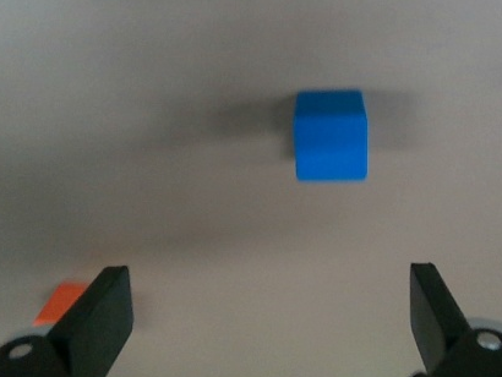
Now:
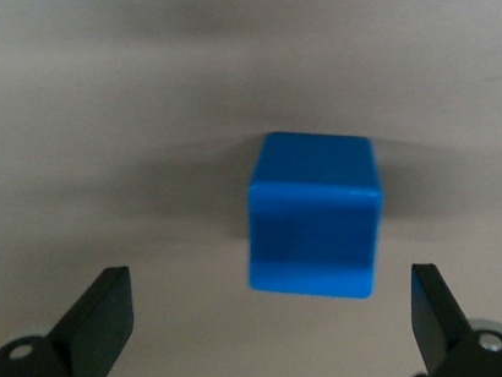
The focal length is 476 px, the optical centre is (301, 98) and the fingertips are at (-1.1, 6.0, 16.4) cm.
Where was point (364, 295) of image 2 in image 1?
[361, 171]
